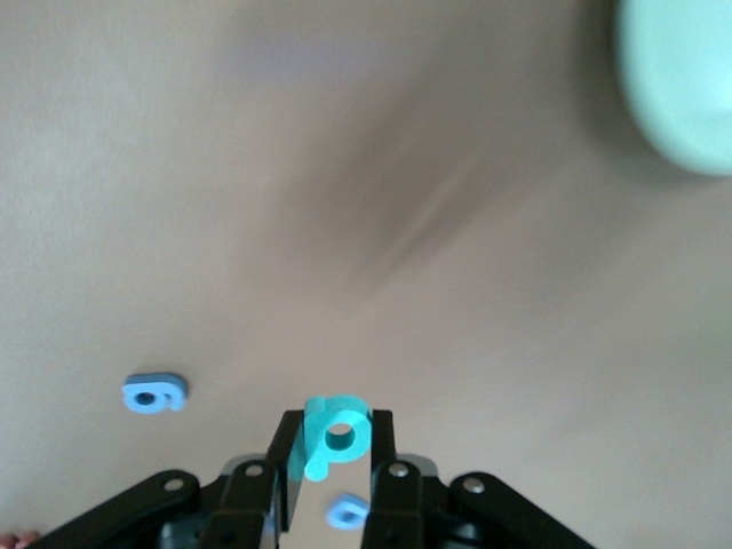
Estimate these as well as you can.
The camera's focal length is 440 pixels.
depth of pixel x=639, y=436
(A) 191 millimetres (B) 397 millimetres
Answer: B
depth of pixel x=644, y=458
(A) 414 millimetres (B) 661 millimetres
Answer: A
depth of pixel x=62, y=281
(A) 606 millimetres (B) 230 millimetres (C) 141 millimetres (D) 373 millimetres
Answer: B
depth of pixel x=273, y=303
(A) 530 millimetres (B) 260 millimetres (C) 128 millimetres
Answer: B
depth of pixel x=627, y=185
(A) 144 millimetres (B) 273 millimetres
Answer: B
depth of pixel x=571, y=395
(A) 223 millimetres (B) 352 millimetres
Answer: B
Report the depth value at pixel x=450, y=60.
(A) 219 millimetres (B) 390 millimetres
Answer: A
